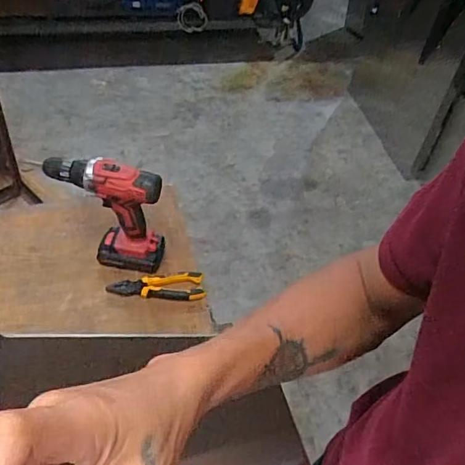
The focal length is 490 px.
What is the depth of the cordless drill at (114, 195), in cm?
81.9
